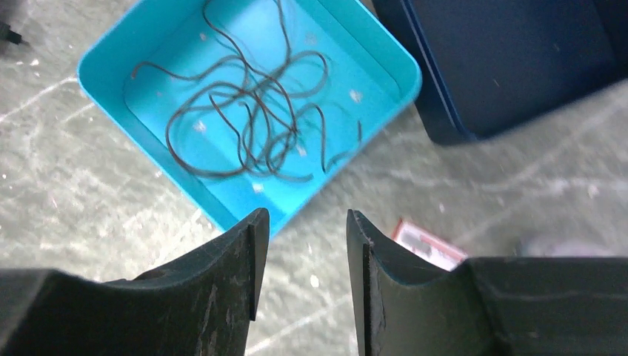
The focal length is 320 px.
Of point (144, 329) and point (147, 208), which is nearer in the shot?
point (144, 329)

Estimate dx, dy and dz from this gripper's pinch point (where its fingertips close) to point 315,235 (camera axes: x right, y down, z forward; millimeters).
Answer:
(2, 33, 136)

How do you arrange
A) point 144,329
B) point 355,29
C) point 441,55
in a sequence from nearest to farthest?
1. point 144,329
2. point 355,29
3. point 441,55

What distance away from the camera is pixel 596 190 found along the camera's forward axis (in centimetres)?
29.1

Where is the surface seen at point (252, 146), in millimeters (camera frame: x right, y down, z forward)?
(-58, -26, 279)

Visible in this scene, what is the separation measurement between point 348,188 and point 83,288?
252 millimetres

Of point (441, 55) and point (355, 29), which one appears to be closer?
point (355, 29)

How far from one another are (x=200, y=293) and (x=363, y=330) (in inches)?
2.01

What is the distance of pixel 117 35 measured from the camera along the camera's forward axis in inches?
8.94

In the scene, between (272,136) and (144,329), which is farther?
(272,136)

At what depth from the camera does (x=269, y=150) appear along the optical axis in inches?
10.97

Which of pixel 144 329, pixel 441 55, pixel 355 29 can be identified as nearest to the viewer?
pixel 144 329

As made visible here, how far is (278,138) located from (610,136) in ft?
0.990

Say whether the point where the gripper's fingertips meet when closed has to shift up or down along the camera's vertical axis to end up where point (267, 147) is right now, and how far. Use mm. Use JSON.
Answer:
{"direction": "up", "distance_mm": 43}

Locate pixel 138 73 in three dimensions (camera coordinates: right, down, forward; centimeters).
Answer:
(-15.6, -8.8, 27.5)

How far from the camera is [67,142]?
27.8 centimetres

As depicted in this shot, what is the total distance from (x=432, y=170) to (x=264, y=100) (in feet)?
0.530

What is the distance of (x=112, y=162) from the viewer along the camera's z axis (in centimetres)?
27.9

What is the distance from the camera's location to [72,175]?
10.96 inches

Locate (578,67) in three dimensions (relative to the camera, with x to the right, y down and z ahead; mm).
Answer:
(233, -98, 287)

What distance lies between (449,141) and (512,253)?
0.409 feet

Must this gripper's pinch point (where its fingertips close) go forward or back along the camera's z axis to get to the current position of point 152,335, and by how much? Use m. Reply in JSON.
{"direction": "back", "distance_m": 0.096}

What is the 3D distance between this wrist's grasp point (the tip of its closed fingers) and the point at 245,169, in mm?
143

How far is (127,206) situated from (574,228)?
1.321ft

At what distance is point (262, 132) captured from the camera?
27.9 cm

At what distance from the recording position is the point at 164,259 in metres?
0.282

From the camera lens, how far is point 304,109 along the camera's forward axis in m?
0.279
